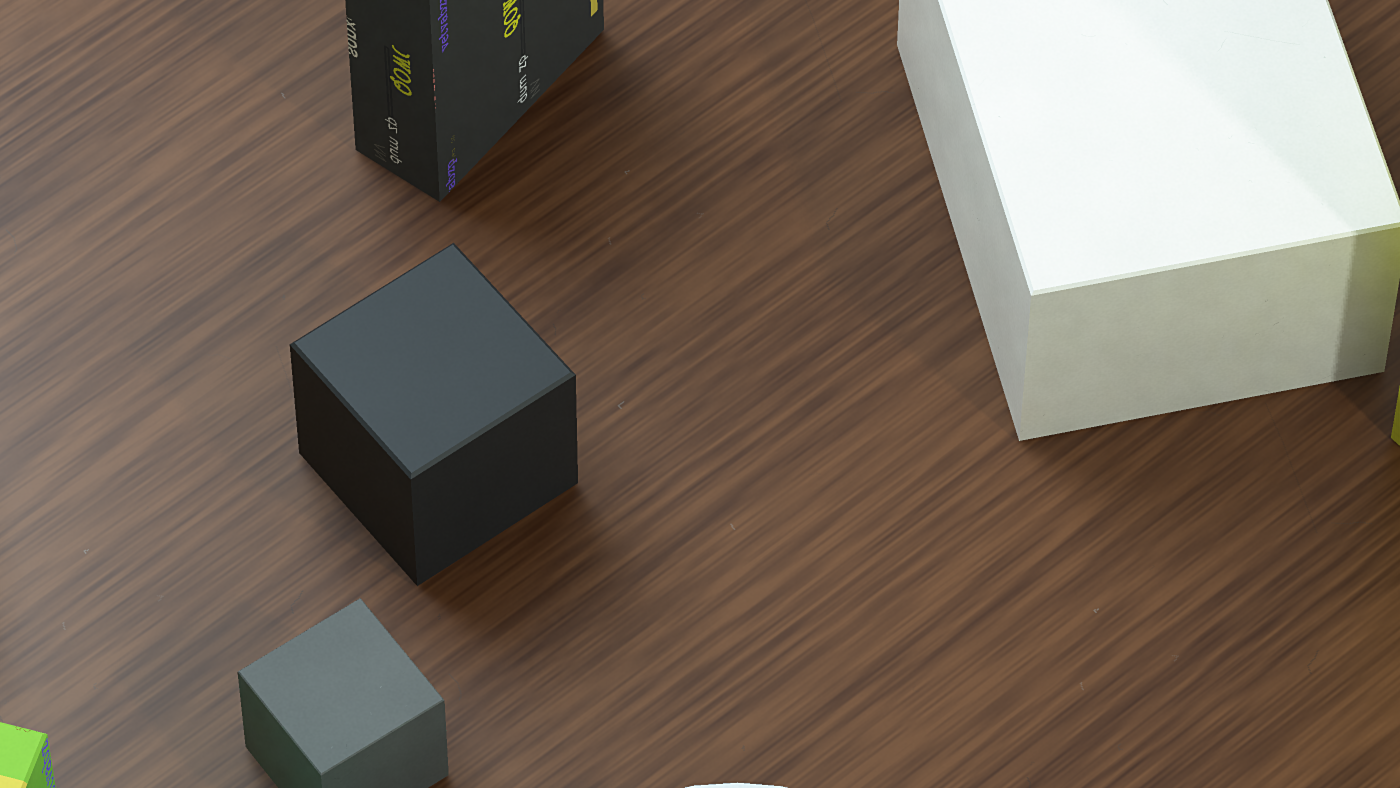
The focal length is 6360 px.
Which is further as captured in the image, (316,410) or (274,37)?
(274,37)

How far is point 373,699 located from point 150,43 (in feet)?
0.73

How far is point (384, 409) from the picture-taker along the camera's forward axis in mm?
1464

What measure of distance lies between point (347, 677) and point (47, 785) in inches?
3.13

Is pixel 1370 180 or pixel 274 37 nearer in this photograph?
pixel 1370 180

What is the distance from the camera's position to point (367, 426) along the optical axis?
1.46 metres

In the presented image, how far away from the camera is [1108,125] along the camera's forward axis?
1.49 m

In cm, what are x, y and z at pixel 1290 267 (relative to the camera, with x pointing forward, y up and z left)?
(148.1, 2.9, -13.7)

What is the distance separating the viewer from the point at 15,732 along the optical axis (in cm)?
138.6

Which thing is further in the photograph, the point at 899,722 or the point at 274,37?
the point at 274,37

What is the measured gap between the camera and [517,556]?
1498 millimetres

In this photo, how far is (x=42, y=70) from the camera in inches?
62.12

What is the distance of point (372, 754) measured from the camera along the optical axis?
4.705 ft

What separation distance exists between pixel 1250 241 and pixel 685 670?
6.48 inches

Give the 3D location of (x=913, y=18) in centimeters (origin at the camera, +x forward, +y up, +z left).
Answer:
(155.2, 9.2, -5.2)

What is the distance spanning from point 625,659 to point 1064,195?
0.488ft

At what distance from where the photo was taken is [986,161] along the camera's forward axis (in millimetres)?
1491

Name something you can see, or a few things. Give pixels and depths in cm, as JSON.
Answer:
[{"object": "block", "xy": [435, 413], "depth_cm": 146.4}]
